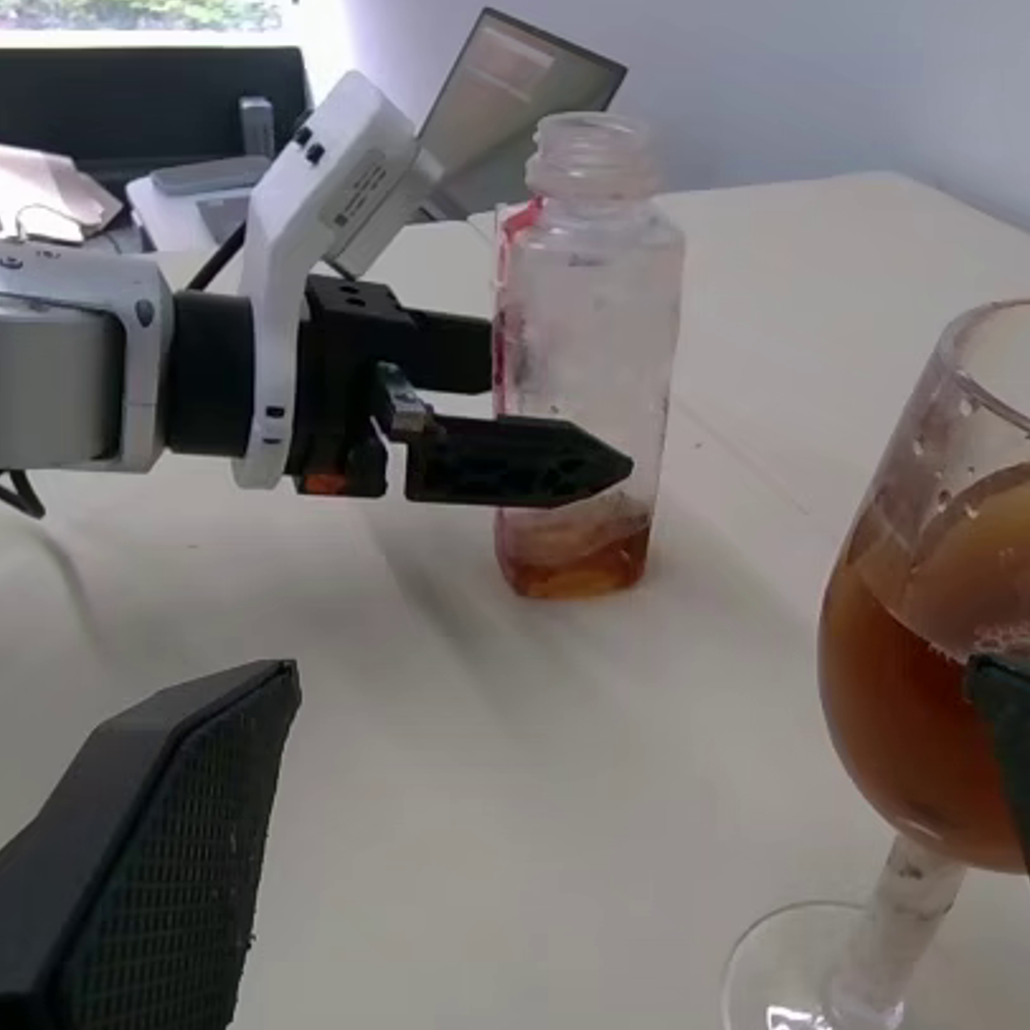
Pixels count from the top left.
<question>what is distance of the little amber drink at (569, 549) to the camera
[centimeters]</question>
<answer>35.3cm</answer>
